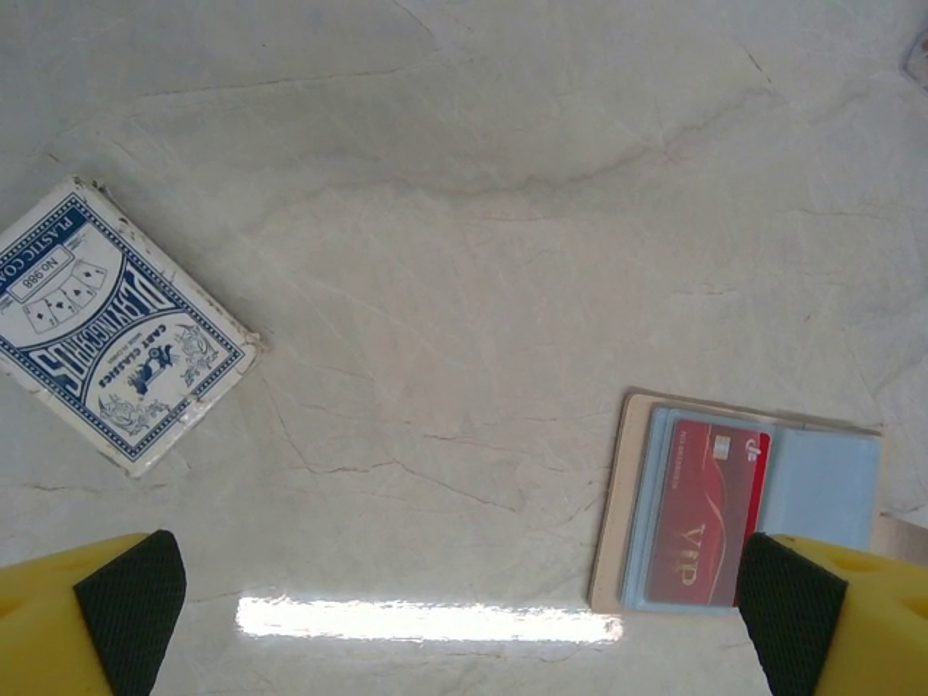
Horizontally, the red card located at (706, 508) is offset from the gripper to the right.
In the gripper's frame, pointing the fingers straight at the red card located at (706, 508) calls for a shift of 11.9 centimetres right and 11.3 centimetres down.
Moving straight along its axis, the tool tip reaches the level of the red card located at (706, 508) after 14.1 centimetres.
